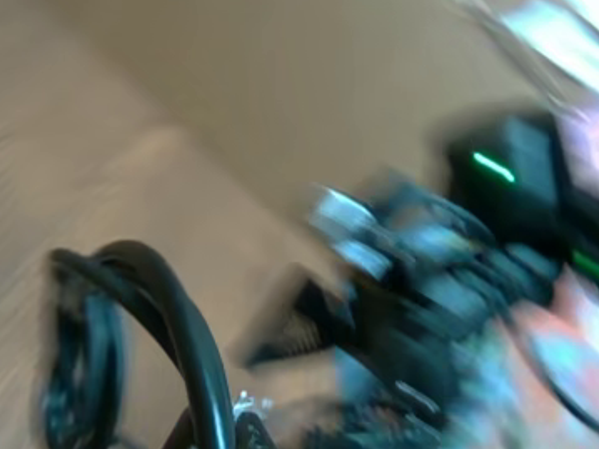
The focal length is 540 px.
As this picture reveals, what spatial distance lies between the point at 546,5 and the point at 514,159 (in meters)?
0.568

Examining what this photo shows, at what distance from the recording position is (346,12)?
0.798m

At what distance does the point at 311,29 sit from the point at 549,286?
0.589 meters

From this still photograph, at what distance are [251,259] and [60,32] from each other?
1.463 feet

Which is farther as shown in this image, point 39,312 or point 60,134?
point 60,134

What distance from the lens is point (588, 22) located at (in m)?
0.785

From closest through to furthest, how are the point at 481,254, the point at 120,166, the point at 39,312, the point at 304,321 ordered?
the point at 481,254
the point at 304,321
the point at 39,312
the point at 120,166

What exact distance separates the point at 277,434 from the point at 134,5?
2.130 feet

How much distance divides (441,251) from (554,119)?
9.7 cm

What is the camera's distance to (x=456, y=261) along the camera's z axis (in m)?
0.327

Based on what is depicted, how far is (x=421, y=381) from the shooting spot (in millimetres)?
275

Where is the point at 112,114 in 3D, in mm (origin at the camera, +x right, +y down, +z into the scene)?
(-269, -158, 756)

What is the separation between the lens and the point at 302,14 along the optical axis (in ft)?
2.634

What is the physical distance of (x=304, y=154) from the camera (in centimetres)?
90.9

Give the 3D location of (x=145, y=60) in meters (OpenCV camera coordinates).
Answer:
(-0.246, -0.261, 0.851)

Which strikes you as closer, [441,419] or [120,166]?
[441,419]

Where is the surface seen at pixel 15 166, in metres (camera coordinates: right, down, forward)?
(-0.303, -0.063, 0.548)

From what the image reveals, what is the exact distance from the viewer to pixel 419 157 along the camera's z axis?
2.937 feet

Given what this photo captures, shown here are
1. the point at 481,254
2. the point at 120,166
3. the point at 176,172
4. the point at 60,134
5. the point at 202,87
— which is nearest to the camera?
the point at 481,254

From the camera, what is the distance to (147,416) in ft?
1.604

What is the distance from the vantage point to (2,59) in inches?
25.17

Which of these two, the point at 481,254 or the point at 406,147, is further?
the point at 406,147

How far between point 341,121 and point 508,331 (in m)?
0.593
